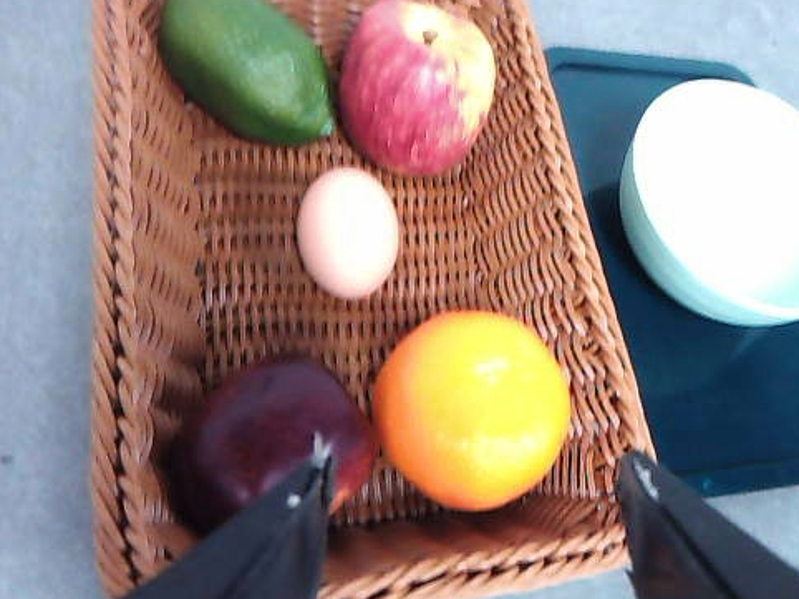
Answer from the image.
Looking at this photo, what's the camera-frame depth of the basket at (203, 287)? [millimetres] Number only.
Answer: 320
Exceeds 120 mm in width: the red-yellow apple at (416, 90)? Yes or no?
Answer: No.
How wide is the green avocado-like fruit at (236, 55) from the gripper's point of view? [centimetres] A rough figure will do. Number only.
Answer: 5
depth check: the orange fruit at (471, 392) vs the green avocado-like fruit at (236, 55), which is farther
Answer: green avocado-like fruit
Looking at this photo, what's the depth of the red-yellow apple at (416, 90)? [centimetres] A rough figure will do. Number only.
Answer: 32
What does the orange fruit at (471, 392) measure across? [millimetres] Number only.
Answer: 72
